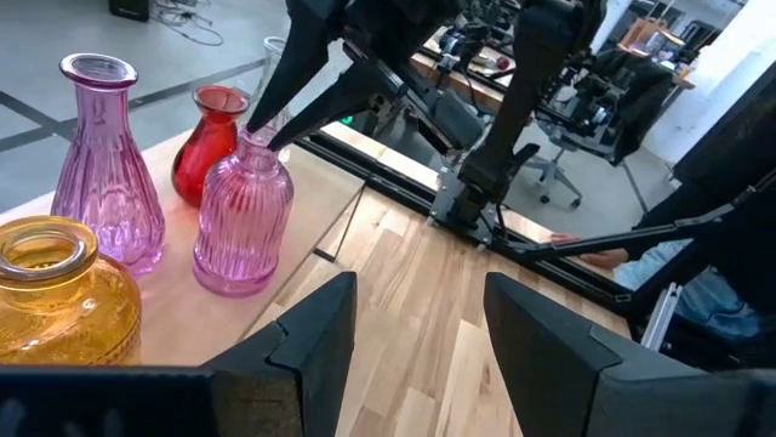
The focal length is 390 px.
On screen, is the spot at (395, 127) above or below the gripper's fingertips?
Above.
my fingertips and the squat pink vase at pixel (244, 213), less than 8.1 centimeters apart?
Nope.
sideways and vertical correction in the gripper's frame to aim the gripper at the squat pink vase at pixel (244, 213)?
Left by 10.7 centimeters and down by 2.8 centimeters.
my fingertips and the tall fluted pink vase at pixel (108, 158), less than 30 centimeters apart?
Yep.
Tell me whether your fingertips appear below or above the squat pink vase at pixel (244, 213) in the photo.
Below.
